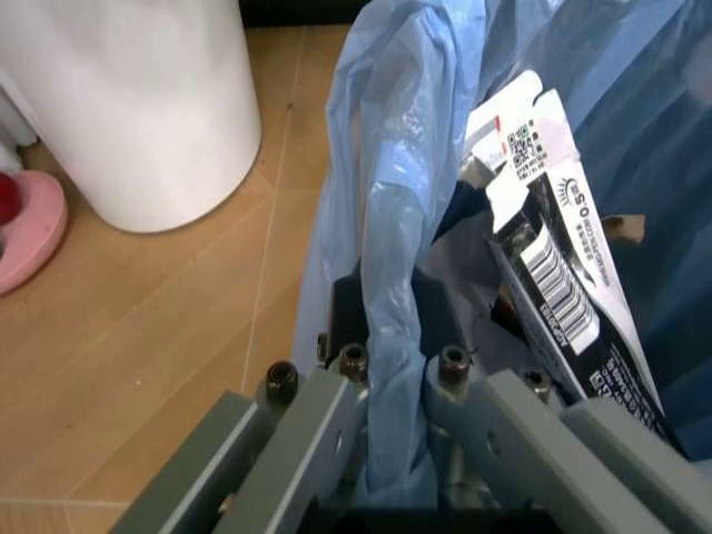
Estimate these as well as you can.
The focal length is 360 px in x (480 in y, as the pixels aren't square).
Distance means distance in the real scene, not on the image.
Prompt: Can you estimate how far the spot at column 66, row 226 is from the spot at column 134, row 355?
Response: 0.282 m

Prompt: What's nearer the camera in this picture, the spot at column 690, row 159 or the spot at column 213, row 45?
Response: The spot at column 690, row 159

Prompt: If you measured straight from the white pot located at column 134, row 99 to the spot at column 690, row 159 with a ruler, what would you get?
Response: 0.560 m

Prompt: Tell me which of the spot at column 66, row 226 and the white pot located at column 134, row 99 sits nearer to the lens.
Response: The white pot located at column 134, row 99

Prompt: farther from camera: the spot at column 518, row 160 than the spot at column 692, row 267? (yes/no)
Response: No

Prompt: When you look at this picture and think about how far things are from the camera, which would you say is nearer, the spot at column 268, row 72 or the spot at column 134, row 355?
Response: The spot at column 134, row 355

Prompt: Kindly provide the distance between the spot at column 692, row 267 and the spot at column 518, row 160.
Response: 0.121 m

